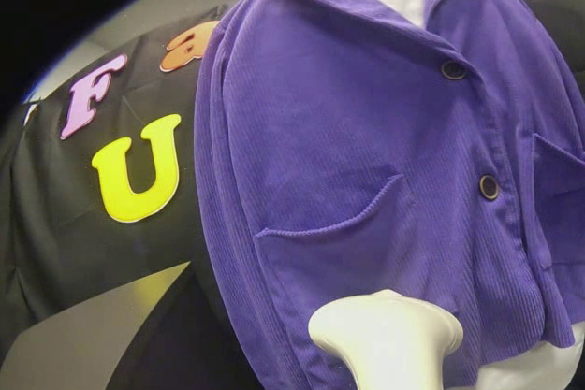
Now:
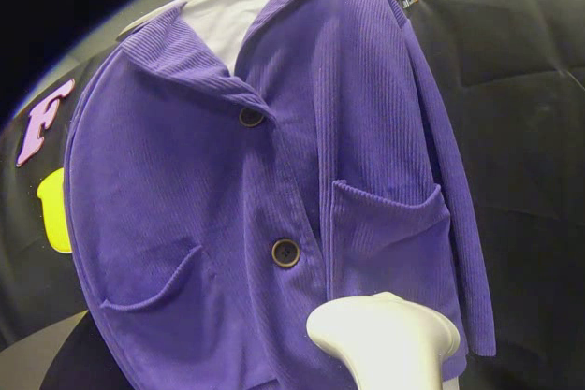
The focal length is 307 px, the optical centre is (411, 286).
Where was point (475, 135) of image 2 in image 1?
hidden
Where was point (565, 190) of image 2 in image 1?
out of view
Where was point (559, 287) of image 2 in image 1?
out of view
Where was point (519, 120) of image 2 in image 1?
out of view
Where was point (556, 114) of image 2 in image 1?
out of view
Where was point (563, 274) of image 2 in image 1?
out of view
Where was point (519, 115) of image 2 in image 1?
out of view
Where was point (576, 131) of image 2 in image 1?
out of view
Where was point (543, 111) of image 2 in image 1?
out of view
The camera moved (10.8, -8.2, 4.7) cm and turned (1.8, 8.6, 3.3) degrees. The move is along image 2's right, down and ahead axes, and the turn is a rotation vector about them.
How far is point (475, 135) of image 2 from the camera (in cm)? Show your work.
In image 1: hidden, so can't triangulate
Depth by eye ≈ 68.6 cm
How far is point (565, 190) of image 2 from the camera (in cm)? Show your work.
In image 1: out of view, so can't triangulate
Depth by eye ≈ 53.2 cm
